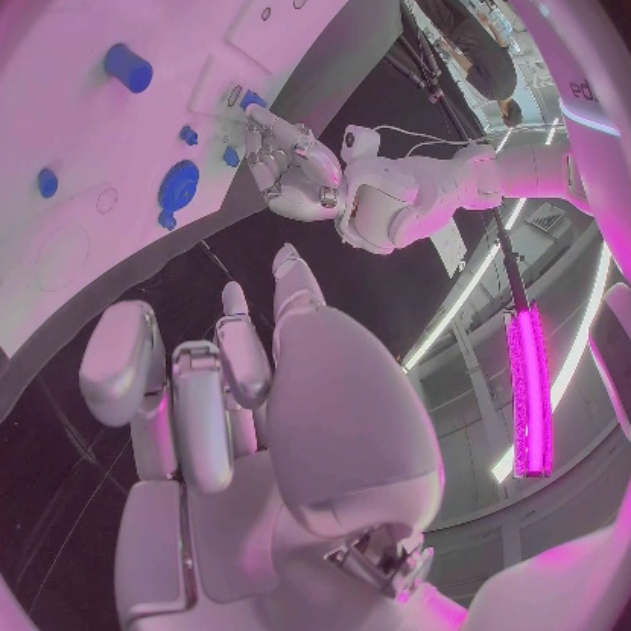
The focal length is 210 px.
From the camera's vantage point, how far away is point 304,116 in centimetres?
39.1

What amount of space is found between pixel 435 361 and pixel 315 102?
131.69 inches

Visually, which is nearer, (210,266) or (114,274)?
(114,274)

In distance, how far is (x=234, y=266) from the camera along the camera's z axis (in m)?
0.977

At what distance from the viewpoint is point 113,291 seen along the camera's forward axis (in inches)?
7.75

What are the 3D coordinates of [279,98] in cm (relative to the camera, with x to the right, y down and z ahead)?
(-5.0, -28.4, 25.9)

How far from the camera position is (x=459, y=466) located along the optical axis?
212.5 centimetres

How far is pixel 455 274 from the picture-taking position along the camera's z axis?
1.108 metres

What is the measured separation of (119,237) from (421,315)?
1.300 m

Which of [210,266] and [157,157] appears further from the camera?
[210,266]

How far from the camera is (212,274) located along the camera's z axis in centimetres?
95.0

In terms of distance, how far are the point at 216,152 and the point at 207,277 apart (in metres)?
0.789

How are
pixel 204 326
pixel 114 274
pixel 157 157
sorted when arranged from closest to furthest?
1. pixel 157 157
2. pixel 114 274
3. pixel 204 326

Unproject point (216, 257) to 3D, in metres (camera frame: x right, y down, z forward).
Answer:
(-0.498, -0.242, 0.949)

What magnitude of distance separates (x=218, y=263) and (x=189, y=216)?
0.776 meters

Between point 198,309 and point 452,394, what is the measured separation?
3.073 metres

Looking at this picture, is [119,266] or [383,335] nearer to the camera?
[119,266]

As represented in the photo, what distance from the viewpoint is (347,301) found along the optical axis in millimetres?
1067

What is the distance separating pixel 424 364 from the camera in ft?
10.187

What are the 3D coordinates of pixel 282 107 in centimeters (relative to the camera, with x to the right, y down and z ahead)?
(-5.0, -29.6, 28.9)

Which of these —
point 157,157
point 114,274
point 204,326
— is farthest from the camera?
point 204,326

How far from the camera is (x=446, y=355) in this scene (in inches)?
110.64

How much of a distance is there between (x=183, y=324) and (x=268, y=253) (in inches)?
19.04
